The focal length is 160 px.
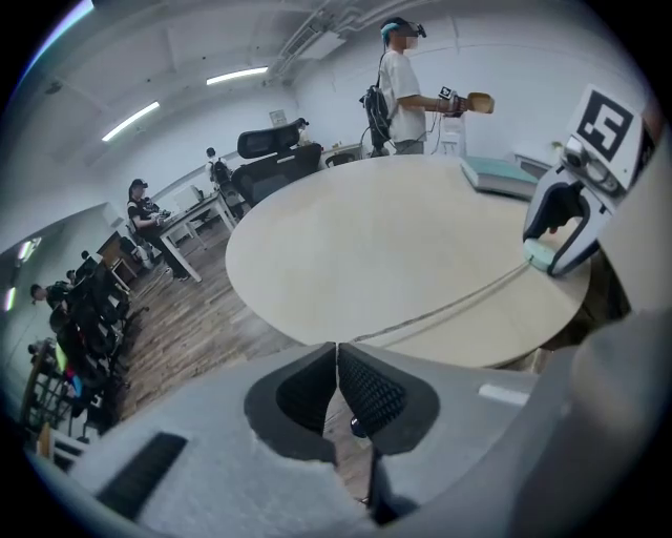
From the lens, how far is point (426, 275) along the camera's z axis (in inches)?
5.94

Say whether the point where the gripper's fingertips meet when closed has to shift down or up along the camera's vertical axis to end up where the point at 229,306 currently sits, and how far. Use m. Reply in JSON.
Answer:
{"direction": "down", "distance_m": 0.313}

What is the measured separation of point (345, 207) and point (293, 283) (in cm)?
20.7

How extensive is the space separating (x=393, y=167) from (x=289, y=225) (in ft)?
1.547

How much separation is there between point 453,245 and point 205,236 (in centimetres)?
399.0

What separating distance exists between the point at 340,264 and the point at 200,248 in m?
3.408

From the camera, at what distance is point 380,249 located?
198mm

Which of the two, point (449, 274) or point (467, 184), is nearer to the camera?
point (449, 274)

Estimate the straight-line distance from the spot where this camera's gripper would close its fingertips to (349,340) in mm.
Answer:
16

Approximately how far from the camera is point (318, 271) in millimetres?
194

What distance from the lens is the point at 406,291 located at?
0.144 m

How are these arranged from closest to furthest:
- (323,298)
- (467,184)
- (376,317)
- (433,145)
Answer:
(376,317) → (323,298) → (467,184) → (433,145)

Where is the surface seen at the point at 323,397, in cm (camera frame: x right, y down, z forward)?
(-0.8, 8.2, 8.1)

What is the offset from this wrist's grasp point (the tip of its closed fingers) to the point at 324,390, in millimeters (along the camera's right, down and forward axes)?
(-15, 25, -27)

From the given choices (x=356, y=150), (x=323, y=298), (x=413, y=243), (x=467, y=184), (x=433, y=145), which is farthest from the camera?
(x=356, y=150)

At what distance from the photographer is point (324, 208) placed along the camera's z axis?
13.55 inches

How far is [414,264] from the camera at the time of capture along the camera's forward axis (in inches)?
6.56

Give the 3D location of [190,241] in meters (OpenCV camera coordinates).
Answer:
(-3.188, -0.514, 2.718)

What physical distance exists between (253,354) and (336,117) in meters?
4.208

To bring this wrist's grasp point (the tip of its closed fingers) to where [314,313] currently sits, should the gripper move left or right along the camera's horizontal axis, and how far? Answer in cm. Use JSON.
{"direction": "left", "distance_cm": 3.0}

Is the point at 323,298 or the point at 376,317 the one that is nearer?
the point at 376,317

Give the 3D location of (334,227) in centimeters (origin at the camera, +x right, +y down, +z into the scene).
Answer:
(-0.4, -6.4, 26.9)

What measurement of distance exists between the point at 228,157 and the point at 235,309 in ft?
12.386

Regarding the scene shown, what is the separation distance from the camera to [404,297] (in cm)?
14.0

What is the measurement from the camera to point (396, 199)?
302 mm

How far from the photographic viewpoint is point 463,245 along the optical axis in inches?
6.60

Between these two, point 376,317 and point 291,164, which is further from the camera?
point 291,164
